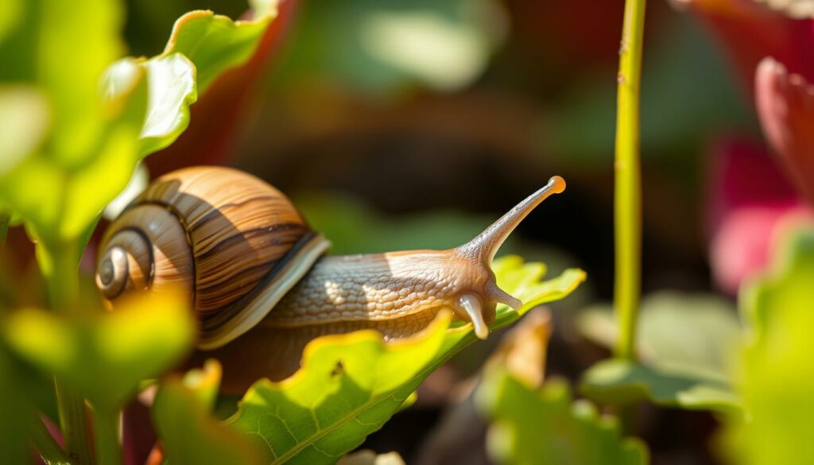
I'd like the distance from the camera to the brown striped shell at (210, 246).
It's 19.5 centimeters away.

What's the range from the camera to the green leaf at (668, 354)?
That's 23.8 centimeters.

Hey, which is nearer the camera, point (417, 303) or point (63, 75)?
Point (63, 75) is the nearer one.

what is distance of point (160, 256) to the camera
The camera is 19.3 centimeters from point (160, 256).

